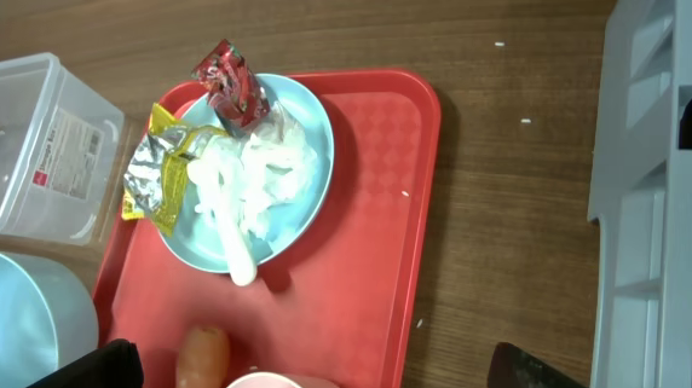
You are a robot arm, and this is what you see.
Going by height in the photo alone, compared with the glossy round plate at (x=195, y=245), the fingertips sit lower.
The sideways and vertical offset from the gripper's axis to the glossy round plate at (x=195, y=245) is 4 inches left and 4 inches down.
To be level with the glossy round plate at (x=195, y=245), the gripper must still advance 9 inches.
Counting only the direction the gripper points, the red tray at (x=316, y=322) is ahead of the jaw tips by 7 inches.
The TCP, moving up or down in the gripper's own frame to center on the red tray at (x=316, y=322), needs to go 5 inches down.
